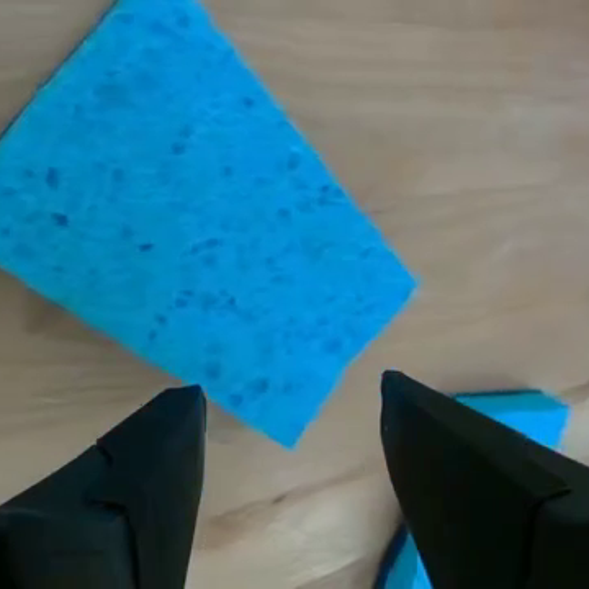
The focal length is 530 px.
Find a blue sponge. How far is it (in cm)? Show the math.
Position in the image: (152, 198)
Edges: (111, 335), (283, 115)
Size in the image = √((283 - 111)² + (335 - 115)²) = 279 px
Real size ≈ 5.8 cm
Distance = focal length · real size / size in the image = 530 · 5.8 / 279 = 11.0 cm
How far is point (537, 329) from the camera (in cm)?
21.2
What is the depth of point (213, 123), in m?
0.10
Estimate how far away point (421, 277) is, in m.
0.17
